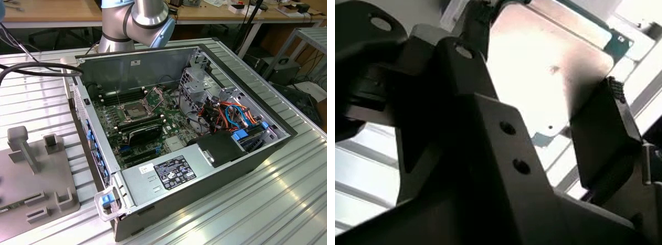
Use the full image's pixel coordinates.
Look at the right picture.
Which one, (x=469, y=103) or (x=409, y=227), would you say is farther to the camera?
(x=469, y=103)

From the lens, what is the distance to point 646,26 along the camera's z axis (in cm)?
23.8

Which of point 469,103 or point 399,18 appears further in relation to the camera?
point 399,18

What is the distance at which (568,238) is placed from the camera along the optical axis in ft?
0.24

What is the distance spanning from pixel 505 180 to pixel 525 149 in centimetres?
1.3

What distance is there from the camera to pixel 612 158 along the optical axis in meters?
0.14

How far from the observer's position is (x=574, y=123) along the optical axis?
0.16 m

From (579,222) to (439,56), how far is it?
0.05m

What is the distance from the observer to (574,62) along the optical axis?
15.0 centimetres

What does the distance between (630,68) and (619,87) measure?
10.3cm

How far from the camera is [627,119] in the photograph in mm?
143

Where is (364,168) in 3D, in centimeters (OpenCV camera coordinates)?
(-9.0, 3.1, 29.6)

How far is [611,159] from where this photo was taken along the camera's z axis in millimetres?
138

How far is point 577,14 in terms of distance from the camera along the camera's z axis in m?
0.14

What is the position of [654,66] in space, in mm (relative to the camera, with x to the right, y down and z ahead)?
(90, -32, 251)

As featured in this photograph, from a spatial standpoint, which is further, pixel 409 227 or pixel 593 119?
pixel 593 119
